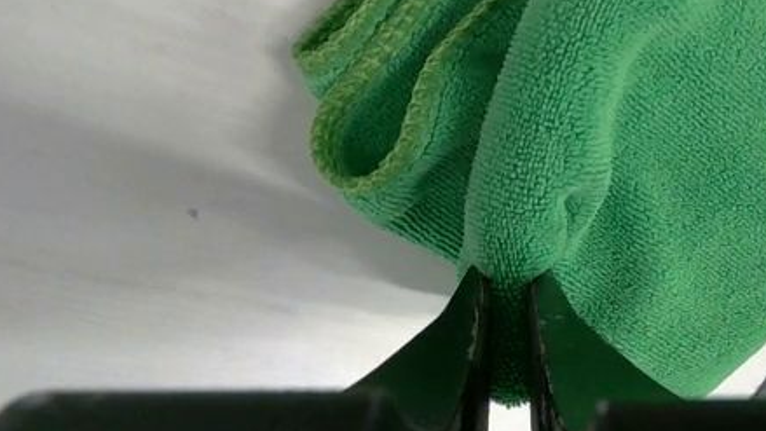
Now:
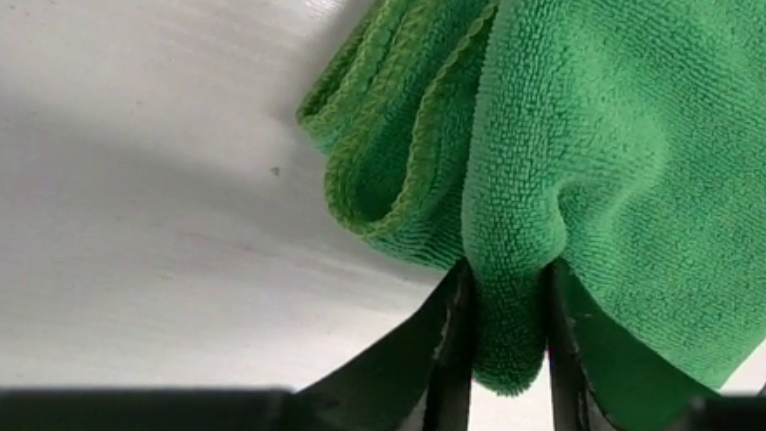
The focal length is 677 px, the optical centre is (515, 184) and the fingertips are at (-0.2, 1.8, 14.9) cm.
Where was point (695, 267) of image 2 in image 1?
[678, 298]
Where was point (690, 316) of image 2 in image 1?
[666, 348]
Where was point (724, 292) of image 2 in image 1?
[702, 324]
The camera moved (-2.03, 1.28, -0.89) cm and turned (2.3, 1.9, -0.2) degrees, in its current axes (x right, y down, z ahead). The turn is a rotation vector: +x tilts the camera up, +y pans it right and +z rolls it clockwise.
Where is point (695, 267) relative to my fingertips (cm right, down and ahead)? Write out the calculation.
In image 1: (678, 298)
Lens distortion: small
With the camera's turn undone = (678, 298) rotated by (-2.3, -1.9, 0.2) degrees = (655, 326)
Disparity in y = 326 - 267 = 59 px
Pixels from centre = 326 - 184 = 142 px
Depth = (focal length * move down - pixels from centre * move ahead) / disparity = (677 * 1.28 - 142 * (-0.89)) / 59 = (866.56 - (-126.38)) / 59 = 992.94 / 59 = 16.8 cm
Right of the camera = (x - centre x) * depth / focal length = (695 - 515) * 16.8 / 677 = 4.5 cm
Down from the camera = (y - centre y) * depth / focal length = (267 - 184) * 16.8 / 677 = 2.1 cm
From the fingertips = (right, down, depth) - fingertips = (4.5, 2.1, 16.8) - (-0.2, 1.8, 14.9) = (4.7, 0.3, 1.9) cm
Would closing now pinch that exact spot? maybe
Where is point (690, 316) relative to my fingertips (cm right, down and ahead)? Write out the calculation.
In image 1: (666, 348)
Lens distortion: small
With the camera's turn undone = (666, 348) rotated by (-2.3, -1.9, 0.2) degrees = (643, 376)
Disparity in y = 376 - 316 = 60 px
Pixels from centre = 376 - 184 = 192 px
Depth = (focal length * move down - pixels from centre * move ahead) / disparity = (677 * 1.28 - 192 * (-0.89)) / 60 = (866.56 - (-170.88)) / 60 = 1037.44 / 60 = 17.3 cm
Right of the camera = (x - centre x) * depth / focal length = (690 - 515) * 17.3 / 677 = 4.5 cm
Down from the camera = (y - centre y) * depth / focal length = (316 - 184) * 17.3 / 677 = 3.4 cm
From the fingertips = (right, down, depth) - fingertips = (4.5, 3.4, 17.3) - (-0.2, 1.8, 14.9) = (4.7, 1.6, 2.4) cm
Would closing now pinch that exact spot? no
